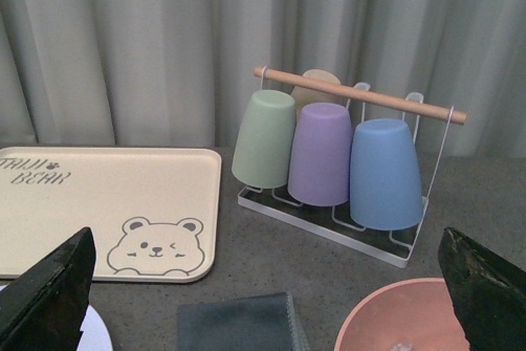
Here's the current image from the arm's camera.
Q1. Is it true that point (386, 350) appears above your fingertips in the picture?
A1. No.

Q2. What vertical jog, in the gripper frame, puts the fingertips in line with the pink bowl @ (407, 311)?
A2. 8.7 inches down.

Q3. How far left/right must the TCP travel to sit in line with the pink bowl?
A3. 5.6 inches right.

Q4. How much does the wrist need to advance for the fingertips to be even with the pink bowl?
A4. 5.9 inches.

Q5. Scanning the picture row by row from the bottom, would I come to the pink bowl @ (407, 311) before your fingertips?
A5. Yes.

